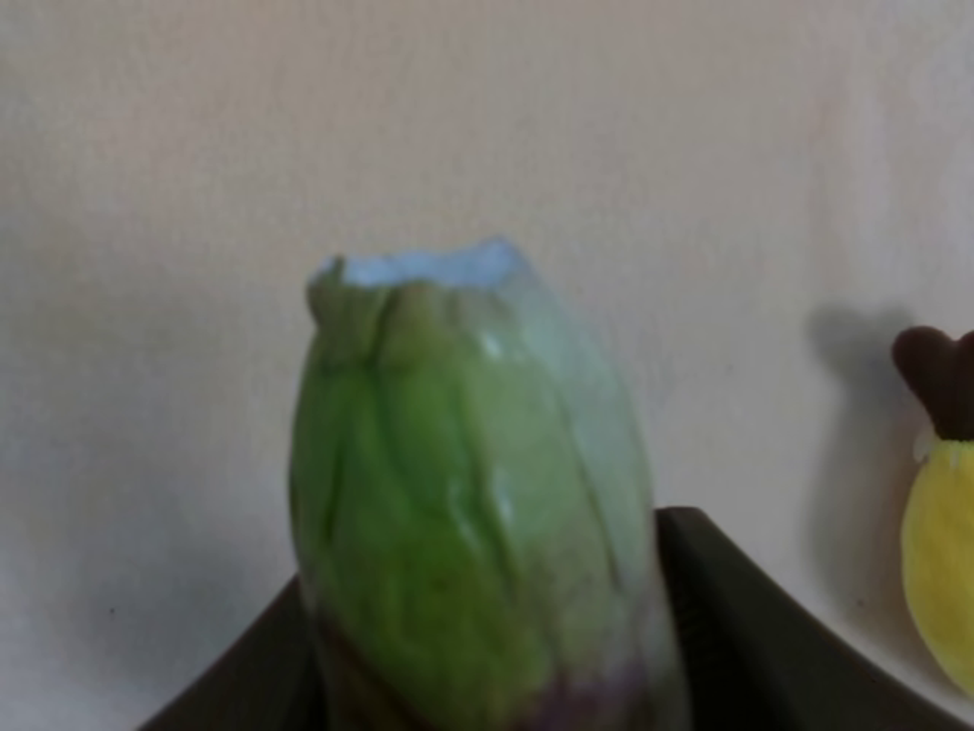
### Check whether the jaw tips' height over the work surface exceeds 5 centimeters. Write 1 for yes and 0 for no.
1.

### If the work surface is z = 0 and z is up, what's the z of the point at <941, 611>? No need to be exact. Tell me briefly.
It's 3 centimeters up.

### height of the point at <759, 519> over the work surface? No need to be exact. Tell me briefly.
Its height is 0 centimeters.

